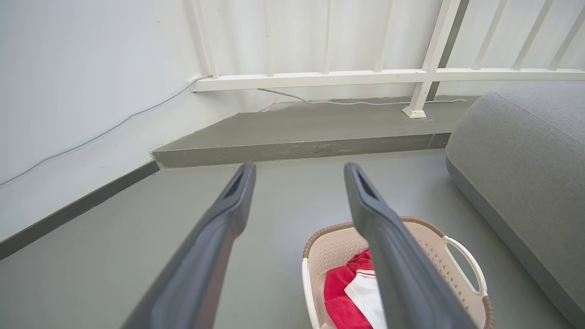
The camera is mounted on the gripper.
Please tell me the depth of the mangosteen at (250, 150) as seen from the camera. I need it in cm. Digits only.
Not found.
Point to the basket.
(427, 239)
